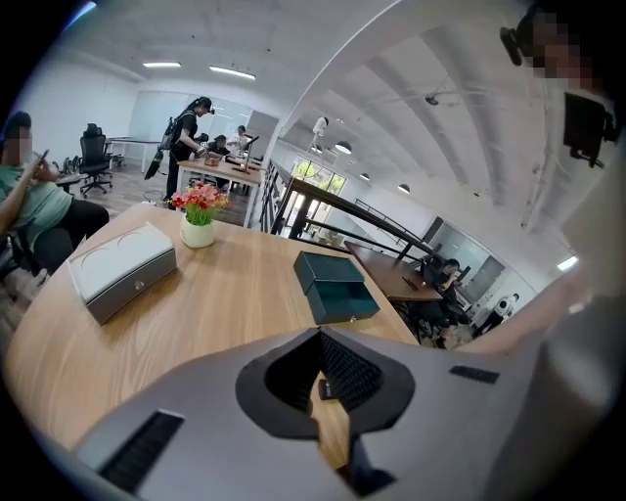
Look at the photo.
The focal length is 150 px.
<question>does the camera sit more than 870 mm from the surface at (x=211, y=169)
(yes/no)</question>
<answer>Yes</answer>
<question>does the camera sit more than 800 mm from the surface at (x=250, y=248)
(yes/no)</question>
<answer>No</answer>
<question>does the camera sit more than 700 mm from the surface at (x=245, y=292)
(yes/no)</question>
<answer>No</answer>
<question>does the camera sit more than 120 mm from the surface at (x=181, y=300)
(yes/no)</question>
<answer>Yes</answer>
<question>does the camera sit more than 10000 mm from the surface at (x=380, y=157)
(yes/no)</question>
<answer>No</answer>
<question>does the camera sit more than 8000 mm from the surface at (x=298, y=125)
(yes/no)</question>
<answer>No</answer>
